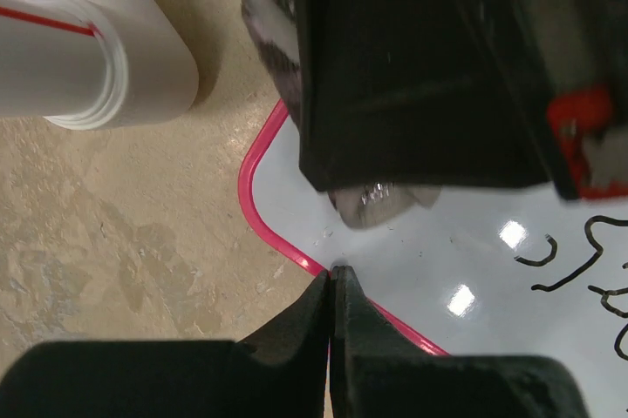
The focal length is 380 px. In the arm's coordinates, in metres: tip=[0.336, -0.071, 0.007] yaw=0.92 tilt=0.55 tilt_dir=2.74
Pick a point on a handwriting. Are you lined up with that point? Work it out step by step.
Handwriting: pixel (522, 260)
Going straight down, the gripper lands at: (340, 266)
Error right in the image ≈ 0.070 m
Error up in the image ≈ 0.008 m
Image right, in the arm's axes = (cos(yaw), sin(yaw)) = (cos(0.92), sin(0.92)) = (0.606, 0.796)
Image up, in the arm's axes = (-sin(yaw), cos(yaw)) = (-0.796, 0.606)
Move = error right * image right + error up * image up = 0.070 * (0.606, 0.796) + 0.008 * (-0.796, 0.606) = (0.036, 0.061) m
New position = tip + move = (0.336, -0.071) + (0.036, 0.061) = (0.372, -0.010) m
Length of the move = sqrt(0.036^2 + 0.061^2) = 0.071 m
Lined up (within 0.02 m)? 0.071 >= 0.02, so no
